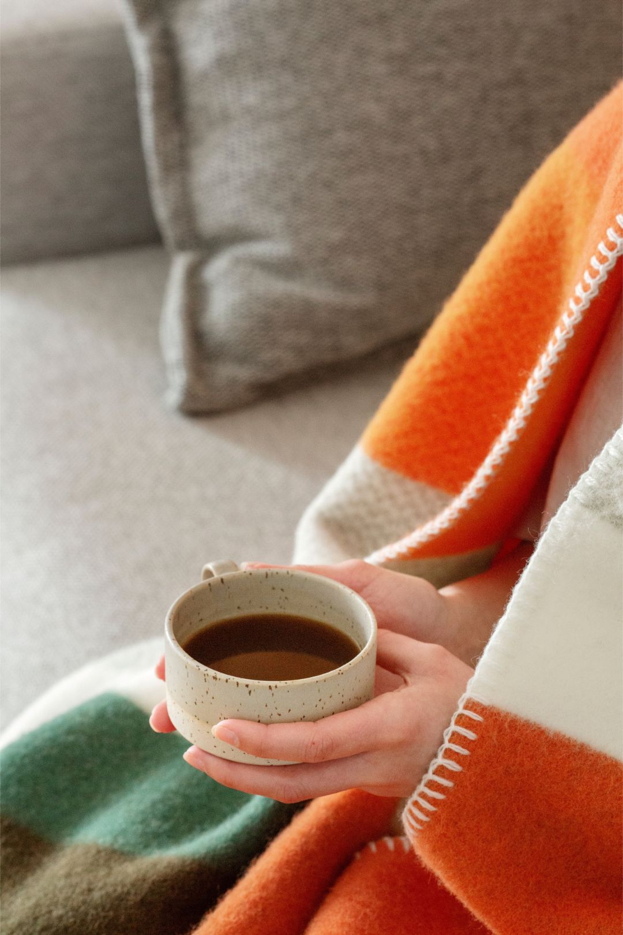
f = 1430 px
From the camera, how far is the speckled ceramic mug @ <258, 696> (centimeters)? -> roughly 64.5 centimeters
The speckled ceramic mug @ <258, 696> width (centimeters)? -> roughly 9.8 centimeters
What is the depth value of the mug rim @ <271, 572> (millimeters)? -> roughly 717 millimeters
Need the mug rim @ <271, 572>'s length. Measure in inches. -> roughly 3.9 inches
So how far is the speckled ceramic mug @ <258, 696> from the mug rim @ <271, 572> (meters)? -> roughly 0.088 meters
